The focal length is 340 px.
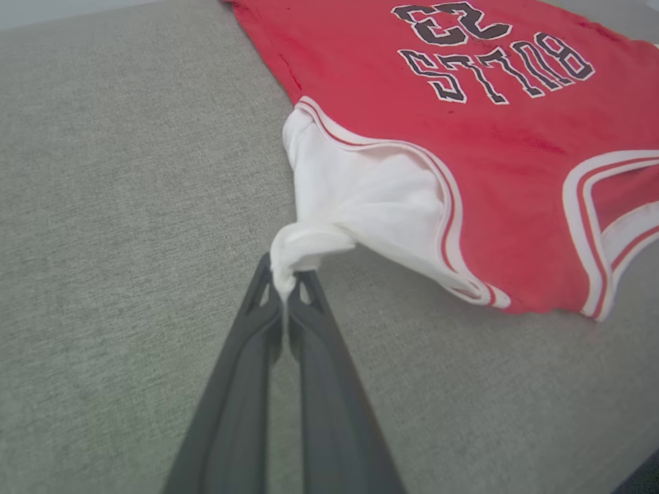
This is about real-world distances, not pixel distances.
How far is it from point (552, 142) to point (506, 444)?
0.18 m

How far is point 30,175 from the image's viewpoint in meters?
0.17

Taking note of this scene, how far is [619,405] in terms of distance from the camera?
0.15 meters

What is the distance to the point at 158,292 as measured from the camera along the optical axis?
0.14 metres

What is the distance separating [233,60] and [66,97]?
0.12 m

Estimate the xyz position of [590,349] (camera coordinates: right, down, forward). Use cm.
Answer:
(12.2, 4.8, 16.5)

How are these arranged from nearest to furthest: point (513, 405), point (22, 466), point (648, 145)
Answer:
1. point (22, 466)
2. point (513, 405)
3. point (648, 145)

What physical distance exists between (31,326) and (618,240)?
0.963 feet

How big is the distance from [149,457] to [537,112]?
297mm

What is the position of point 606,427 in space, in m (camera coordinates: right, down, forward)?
(0.117, 0.077, 0.148)

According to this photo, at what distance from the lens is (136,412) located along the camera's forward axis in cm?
12.3

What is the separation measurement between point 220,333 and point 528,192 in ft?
0.60

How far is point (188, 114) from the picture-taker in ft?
0.67

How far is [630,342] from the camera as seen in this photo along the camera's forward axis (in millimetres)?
169

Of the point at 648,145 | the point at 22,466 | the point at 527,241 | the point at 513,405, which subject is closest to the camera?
the point at 22,466

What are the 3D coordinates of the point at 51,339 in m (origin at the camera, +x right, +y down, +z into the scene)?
(-0.115, 0.039, 0.128)

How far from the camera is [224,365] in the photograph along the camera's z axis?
6.5cm

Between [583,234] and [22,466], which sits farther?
[583,234]

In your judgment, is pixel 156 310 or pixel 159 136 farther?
pixel 159 136

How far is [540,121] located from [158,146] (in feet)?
0.82

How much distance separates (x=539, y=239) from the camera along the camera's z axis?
0.18 meters

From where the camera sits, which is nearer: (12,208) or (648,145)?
(12,208)

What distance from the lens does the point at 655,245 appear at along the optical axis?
205mm
